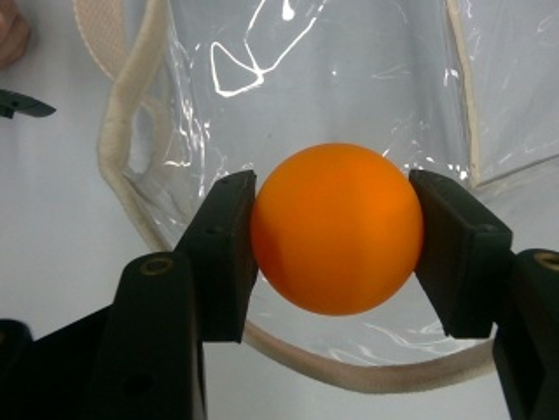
Of the round orange ball seen at <334, 230> and the spot at <172, 70>, the one nearer the lens is the round orange ball seen at <334, 230>.
The direct distance between the round orange ball seen at <334, 230> and the spot at <327, 396> works out to 25.2 cm.
From the viewpoint of this photo, the spot at <455, 130> is 29.8 cm away.
The spot at <455, 130> and the spot at <198, 245> sit about 28.1 cm from each other.
